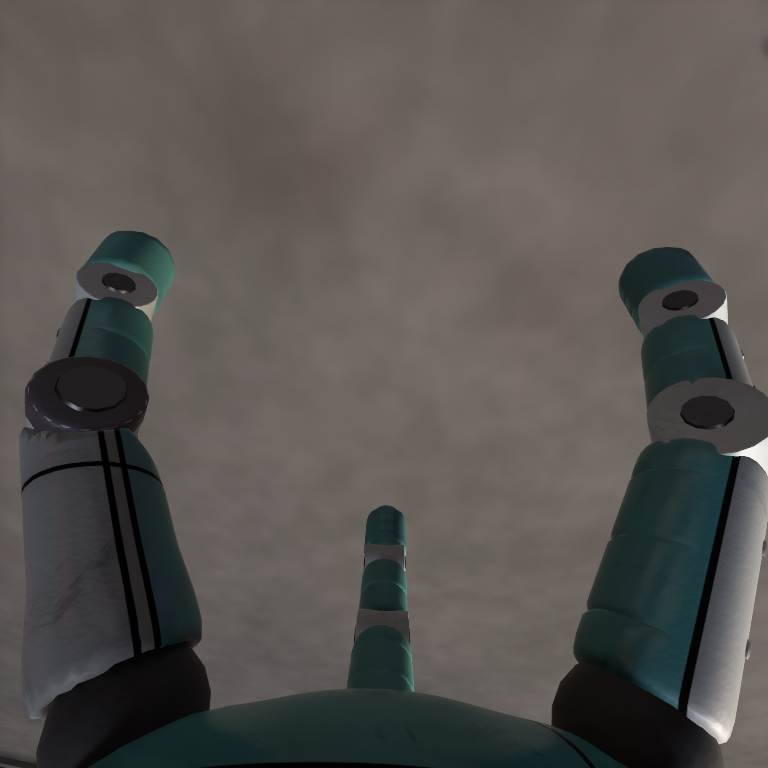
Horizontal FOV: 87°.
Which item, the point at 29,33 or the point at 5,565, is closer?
the point at 29,33

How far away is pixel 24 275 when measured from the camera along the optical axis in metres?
0.356

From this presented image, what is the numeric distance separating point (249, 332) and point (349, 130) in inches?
7.32

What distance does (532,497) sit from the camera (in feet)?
1.509

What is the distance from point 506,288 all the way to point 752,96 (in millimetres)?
186

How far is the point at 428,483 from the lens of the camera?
45.9 centimetres

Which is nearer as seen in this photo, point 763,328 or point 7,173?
point 7,173

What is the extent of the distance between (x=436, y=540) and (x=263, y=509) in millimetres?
220

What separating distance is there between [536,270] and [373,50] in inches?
7.45

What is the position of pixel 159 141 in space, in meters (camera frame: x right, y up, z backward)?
(-0.163, 0.176, -0.293)

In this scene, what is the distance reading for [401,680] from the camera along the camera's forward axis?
93 millimetres

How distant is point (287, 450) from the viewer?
44.7cm

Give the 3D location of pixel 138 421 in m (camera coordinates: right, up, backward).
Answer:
(-0.038, -0.006, -0.063)

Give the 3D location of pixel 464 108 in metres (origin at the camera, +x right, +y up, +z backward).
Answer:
(0.054, 0.184, -0.271)

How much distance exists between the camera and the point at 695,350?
0.219 ft

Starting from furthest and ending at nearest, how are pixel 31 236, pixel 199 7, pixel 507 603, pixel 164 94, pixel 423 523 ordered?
pixel 507 603, pixel 423 523, pixel 31 236, pixel 164 94, pixel 199 7

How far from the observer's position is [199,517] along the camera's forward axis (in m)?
0.519

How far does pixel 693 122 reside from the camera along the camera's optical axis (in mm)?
267

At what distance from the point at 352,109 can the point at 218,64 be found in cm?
9.1

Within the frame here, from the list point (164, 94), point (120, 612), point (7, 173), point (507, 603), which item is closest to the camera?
point (120, 612)

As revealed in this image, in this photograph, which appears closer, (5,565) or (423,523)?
(423,523)

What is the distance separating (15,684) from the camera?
85.5cm
